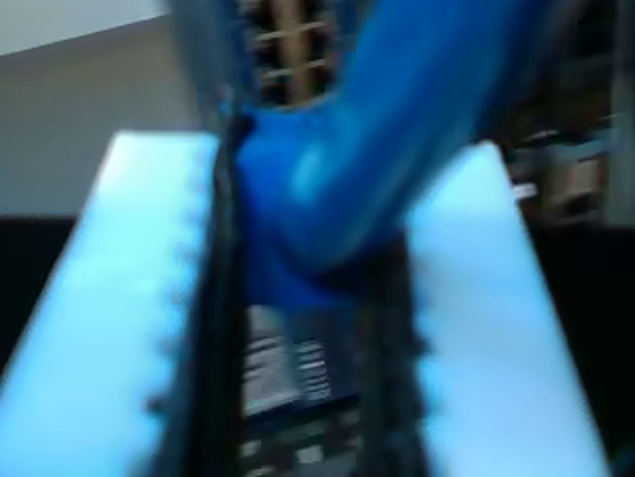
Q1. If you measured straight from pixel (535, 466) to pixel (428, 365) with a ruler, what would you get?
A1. 0.01 meters.

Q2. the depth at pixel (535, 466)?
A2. 0.07 meters.

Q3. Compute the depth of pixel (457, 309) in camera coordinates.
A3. 0.08 meters.

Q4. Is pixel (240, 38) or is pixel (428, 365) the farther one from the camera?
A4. Pixel (240, 38).

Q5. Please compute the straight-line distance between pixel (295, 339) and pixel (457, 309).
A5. 0.37 meters.

